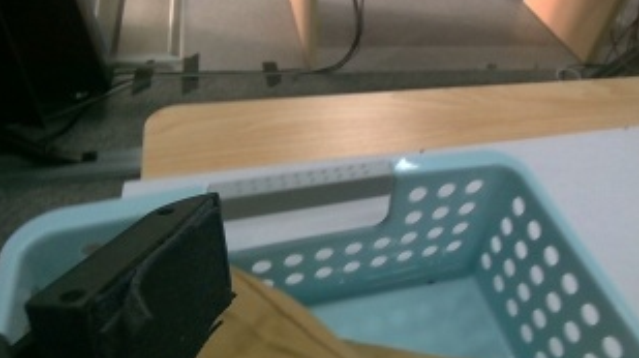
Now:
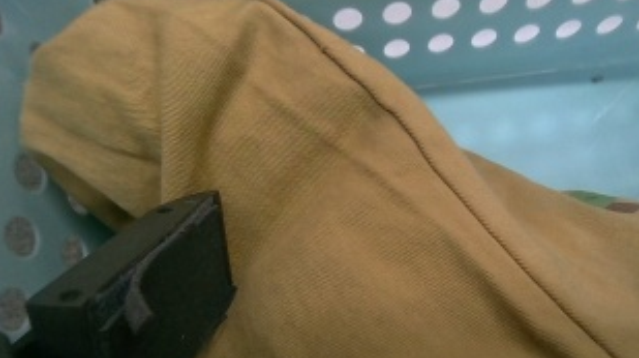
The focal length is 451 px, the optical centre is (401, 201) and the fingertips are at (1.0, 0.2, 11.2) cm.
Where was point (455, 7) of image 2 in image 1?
[330, 253]
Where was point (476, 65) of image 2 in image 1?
[351, 282]
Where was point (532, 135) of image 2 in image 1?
[392, 323]
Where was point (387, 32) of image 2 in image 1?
[287, 270]
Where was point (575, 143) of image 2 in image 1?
[421, 326]
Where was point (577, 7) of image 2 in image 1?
[406, 244]
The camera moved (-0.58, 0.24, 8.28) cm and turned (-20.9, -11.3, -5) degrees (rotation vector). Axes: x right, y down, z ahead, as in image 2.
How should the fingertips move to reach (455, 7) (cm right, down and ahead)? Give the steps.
Match in image 1: (330, 253)
Lens distortion: small
Corrected for the turn = (330, 253) rotated by (20.9, 11.3, 5) degrees = (423, 83)
Disparity in y = 83 - 7 = 76 px
Pixels from centre = 83 - 201 = -118 px
Depth = (focal length · move down - pixels from centre · move ahead) / disparity = (451 · 0.24 - (-118) · 8.28) / 76 = (108.24 - (-977.04)) / 76 = 1085.28 / 76 = 14.3 cm
Right of the camera = (x - centre x) · depth / focal length = (455 - 401) · 14.3 / 451 = 1.7 cm
Down from the camera = (y - centre y) · depth / focal length = (7 - 201) · 14.3 / 451 = -6.2 cm
Offset = (right, down, depth) - fingertips = (1.7, -6.2, 14.3) - (1.0, 0.2, 11.2) = (0.7, -6.4, 3.1) cm
Between the fingers? no
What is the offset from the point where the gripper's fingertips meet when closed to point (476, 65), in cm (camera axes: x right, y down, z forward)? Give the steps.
Match in image 1: (351, 282)
Lens distortion: small
Corrected for the turn = (351, 282) rotated by (20.9, 11.3, 5) degrees = (442, 115)
Disparity in y = 115 - 65 = 50 px
Pixels from centre = 115 - 201 = -86 px
Depth = (focal length · move down - pixels from centre · move ahead) / disparity = (451 · 0.24 - (-86) · 8.28) / 50 = (108.24 - (-712.08)) / 50 = 820.32 / 50 = 16.4 cm
Right of the camera = (x - centre x) · depth / focal length = (476 - 401) · 16.4 / 451 = 2.7 cm
Down from the camera = (y - centre y) · depth / focal length = (65 - 201) · 16.4 / 451 = -4.9 cm
Offset = (right, down, depth) - fingertips = (2.7, -4.9, 16.4) - (1.0, 0.2, 11.2) = (1.7, -5.1, 5.2) cm
Between the fingers? no
